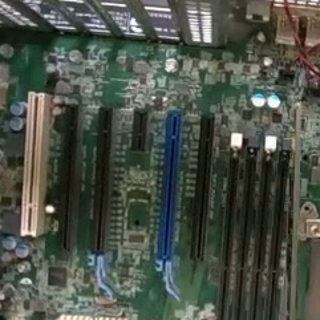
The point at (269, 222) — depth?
Around 32.4 cm.
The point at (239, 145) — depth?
Around 32.0 cm.
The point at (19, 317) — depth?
Around 34.1 cm.
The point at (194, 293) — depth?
Around 33.0 cm.
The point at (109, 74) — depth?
Around 33.7 cm.
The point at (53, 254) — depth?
Around 34.0 cm.
